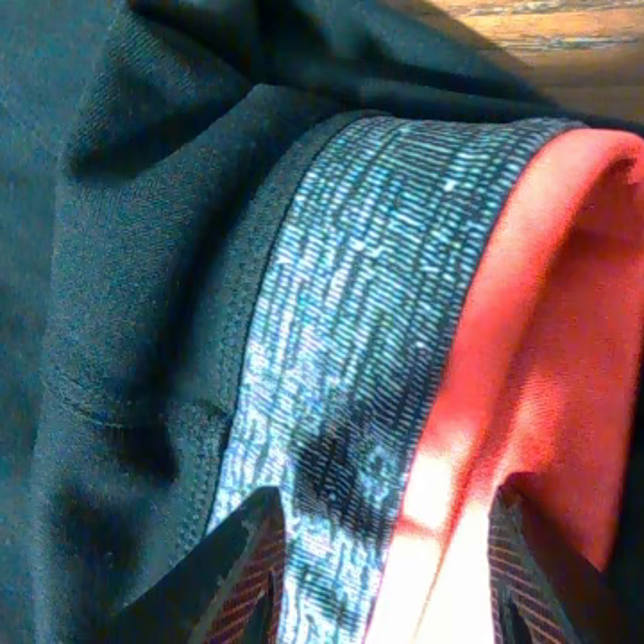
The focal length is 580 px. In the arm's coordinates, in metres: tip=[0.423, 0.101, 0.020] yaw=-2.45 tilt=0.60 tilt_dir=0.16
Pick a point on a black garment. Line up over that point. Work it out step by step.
Black garment: pixel (136, 124)
Going straight down, the gripper lands at: (386, 532)
Offset right in the image ≈ -0.061 m
Offset up in the image ≈ 0.070 m
Image right, in the arm's axes = (cos(yaw), sin(yaw)) = (cos(-2.45), sin(-2.45)) = (-0.770, -0.638)
Image up, in the arm's axes = (-sin(yaw), cos(yaw)) = (0.638, -0.770)
Move = offset right * image right + offset up * image up = -0.061 * (-0.770, -0.638) + 0.070 * (0.638, -0.770) = (0.092, -0.015) m
Target = tip + move = (0.423, 0.101) + (0.092, -0.015) = (0.515, 0.086) m
Length of the move = sqrt(0.092^2 + (-0.015)^2) = 0.093 m
Lined up before the move (within 0.02 m)? 0.093 >= 0.02, so no
